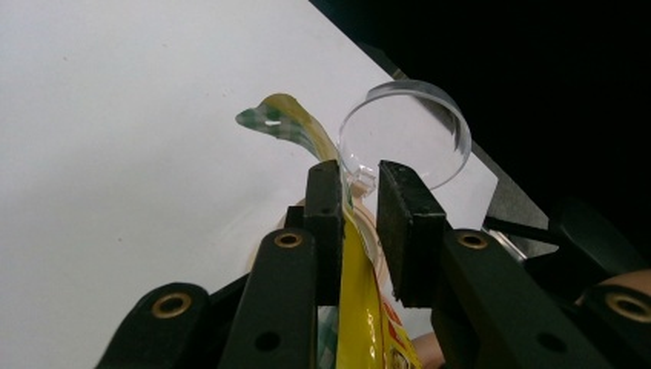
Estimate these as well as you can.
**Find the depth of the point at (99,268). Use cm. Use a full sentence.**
The point at (99,268) has a depth from the camera of 23 centimeters.

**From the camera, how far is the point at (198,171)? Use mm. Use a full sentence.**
Measured from the camera, the point at (198,171) is 293 millimeters away.

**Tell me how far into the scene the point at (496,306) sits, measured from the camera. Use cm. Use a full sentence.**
The distance between the lens and the point at (496,306) is 6 centimeters.

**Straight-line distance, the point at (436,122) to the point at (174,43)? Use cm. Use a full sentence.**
The estimated distance from the point at (174,43) to the point at (436,122) is 28 centimeters.

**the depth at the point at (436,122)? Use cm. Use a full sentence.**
The z-distance from the camera to the point at (436,122) is 20 centimeters.

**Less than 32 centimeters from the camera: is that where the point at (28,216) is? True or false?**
true

